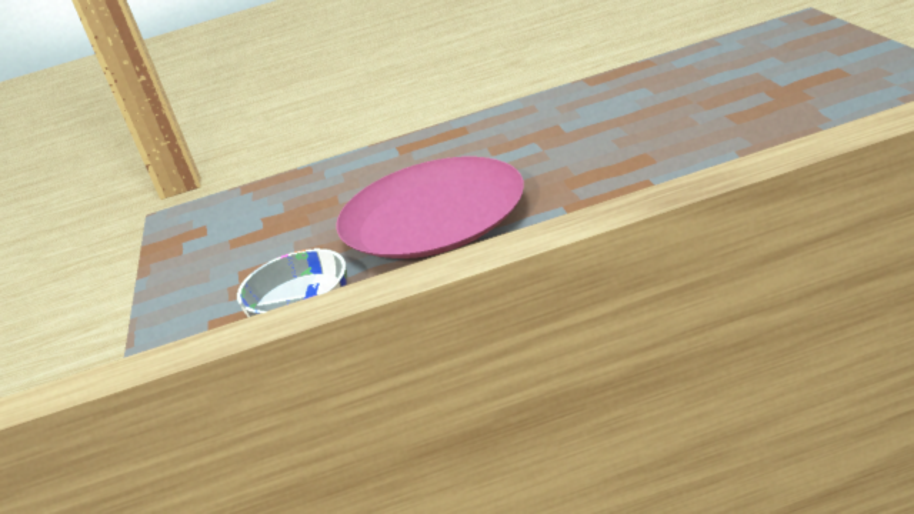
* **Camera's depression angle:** 30 degrees
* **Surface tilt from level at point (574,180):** 0 degrees
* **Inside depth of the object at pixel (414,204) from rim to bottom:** 18 millimetres
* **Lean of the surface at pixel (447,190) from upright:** 90 degrees
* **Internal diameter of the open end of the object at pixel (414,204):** 201 millimetres
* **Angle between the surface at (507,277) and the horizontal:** 90 degrees
